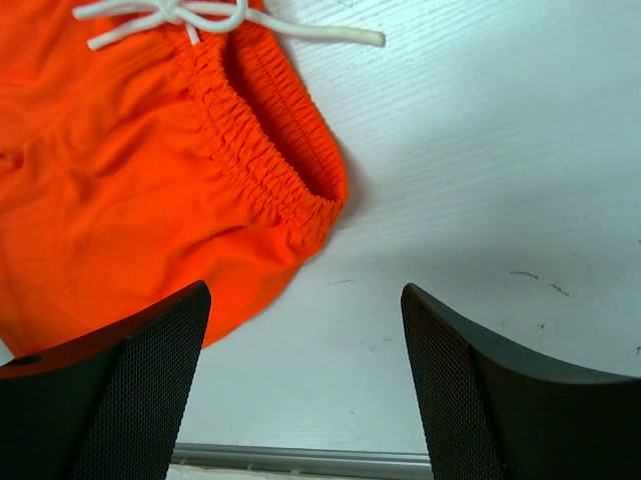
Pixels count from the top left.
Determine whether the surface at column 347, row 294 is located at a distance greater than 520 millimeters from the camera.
no
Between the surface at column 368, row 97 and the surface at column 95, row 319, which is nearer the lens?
surface at column 368, row 97
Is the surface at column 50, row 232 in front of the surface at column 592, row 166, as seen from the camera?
no
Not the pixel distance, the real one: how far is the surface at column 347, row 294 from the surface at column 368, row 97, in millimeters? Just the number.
134
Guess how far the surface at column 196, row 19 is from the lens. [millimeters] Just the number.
222
